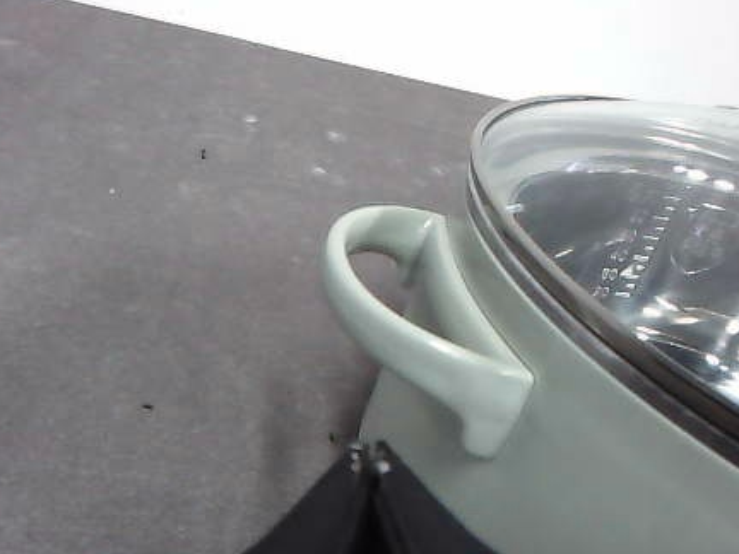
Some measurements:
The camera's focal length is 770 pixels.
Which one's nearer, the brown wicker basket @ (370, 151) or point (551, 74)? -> Not in this picture
